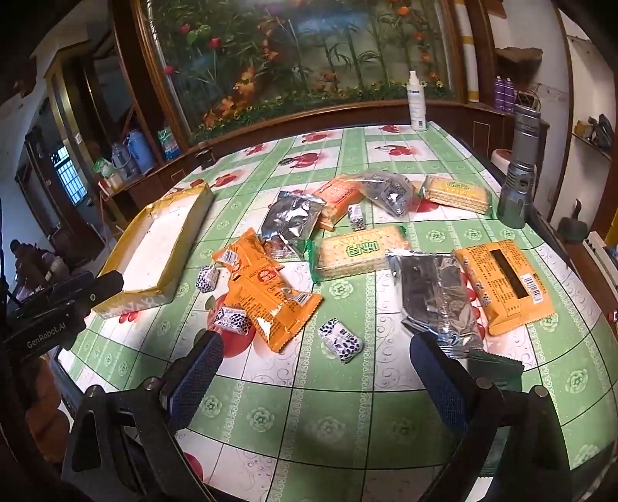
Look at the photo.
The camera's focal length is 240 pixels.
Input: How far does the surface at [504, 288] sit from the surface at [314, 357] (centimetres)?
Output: 17.0cm.
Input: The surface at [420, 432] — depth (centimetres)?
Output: 11.8cm.
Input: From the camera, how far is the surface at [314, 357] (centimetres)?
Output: 17.8cm.
